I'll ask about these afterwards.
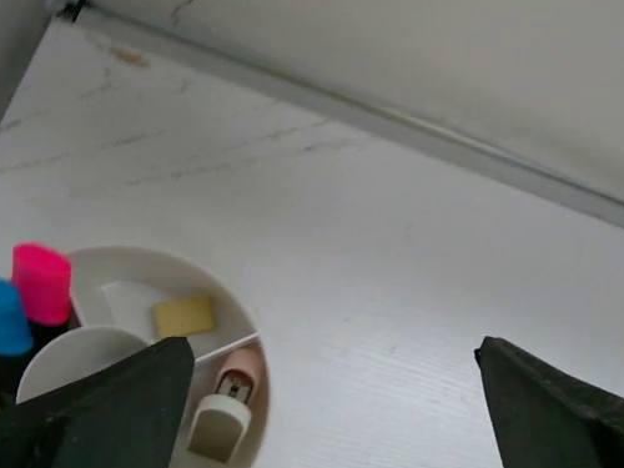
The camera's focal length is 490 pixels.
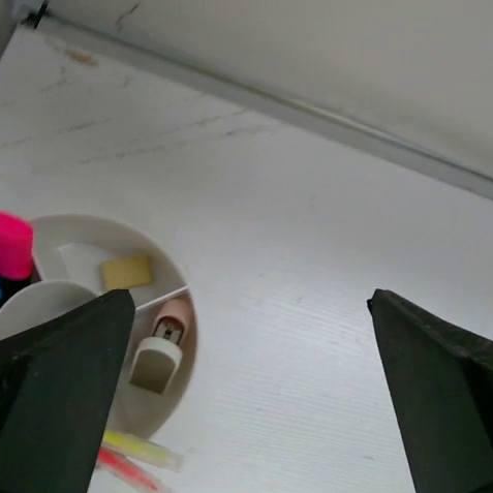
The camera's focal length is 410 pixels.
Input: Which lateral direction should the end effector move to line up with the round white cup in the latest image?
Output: Left
